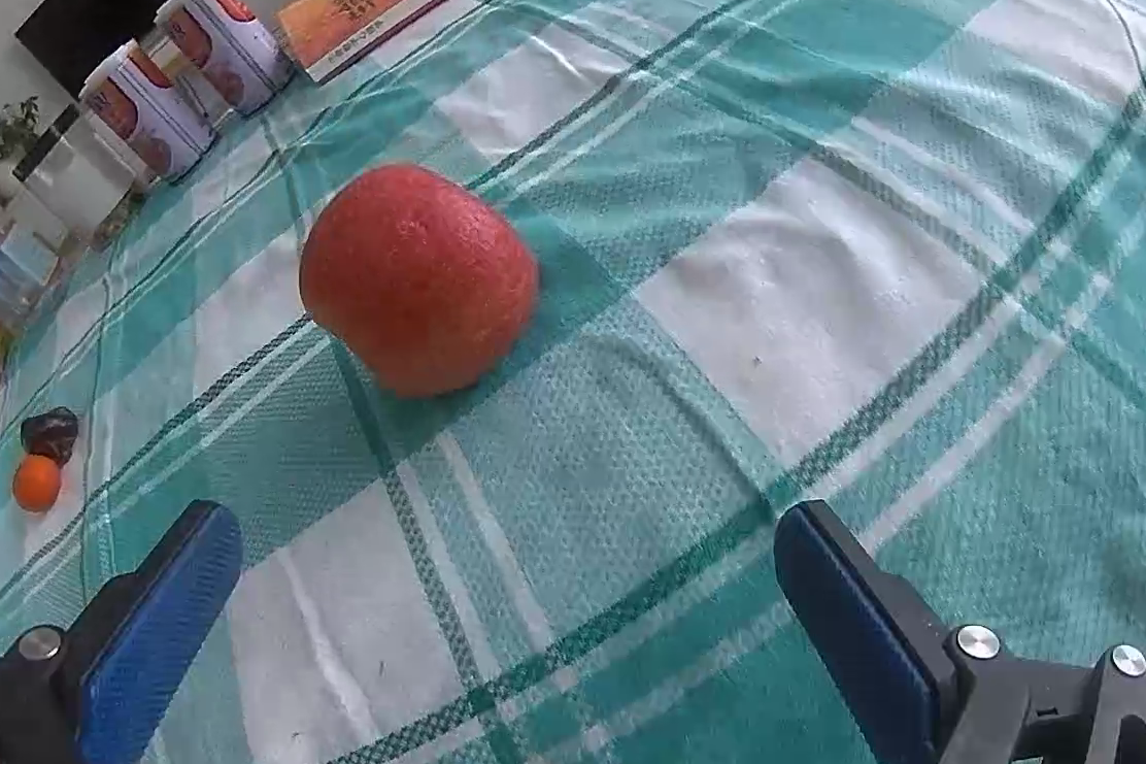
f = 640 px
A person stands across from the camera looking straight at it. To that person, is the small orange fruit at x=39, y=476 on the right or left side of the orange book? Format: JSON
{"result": "right"}
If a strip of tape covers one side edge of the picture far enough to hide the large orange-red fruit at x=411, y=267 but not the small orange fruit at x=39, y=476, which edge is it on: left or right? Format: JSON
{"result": "right"}
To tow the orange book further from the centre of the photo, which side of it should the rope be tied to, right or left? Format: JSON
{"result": "left"}
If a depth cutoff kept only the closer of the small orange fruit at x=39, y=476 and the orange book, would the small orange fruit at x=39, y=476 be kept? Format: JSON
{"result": "yes"}
